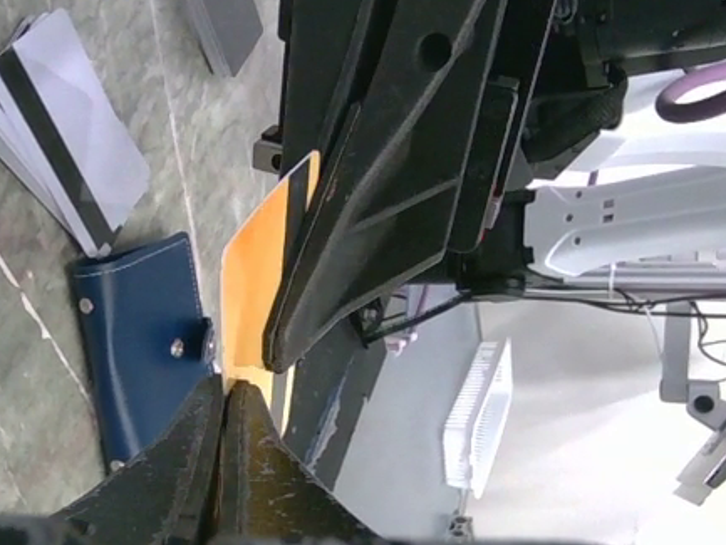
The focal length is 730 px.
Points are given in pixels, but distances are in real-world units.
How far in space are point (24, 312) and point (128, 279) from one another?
4.7cm

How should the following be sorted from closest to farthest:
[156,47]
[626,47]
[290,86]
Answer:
[290,86], [626,47], [156,47]

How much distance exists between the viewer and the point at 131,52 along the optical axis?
0.33 m

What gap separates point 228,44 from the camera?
39.2 centimetres

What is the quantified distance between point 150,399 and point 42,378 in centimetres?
5.4

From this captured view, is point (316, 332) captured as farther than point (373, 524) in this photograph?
No

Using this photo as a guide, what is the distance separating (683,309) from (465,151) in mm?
862

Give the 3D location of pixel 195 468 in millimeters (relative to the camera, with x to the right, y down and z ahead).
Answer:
(-22, 26, 92)

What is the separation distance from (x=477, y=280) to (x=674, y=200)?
0.533 feet

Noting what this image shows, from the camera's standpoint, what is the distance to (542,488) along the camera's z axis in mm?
1644

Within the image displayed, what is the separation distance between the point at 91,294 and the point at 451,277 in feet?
1.29

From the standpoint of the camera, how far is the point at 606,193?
0.54m

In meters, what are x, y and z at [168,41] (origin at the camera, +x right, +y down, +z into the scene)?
(-0.098, -0.116, 0.359)

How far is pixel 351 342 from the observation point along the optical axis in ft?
1.95

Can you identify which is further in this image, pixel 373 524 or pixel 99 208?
pixel 373 524

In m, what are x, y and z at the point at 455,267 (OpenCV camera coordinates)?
(0.075, -0.003, 0.630)

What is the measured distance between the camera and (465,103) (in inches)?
7.73

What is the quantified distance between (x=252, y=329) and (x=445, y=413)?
0.79 meters

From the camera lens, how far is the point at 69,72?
0.28m

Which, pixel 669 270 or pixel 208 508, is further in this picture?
pixel 669 270

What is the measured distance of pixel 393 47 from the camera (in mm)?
174

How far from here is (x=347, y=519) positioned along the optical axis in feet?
0.26

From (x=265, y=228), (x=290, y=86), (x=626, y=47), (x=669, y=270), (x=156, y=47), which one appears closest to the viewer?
(x=265, y=228)
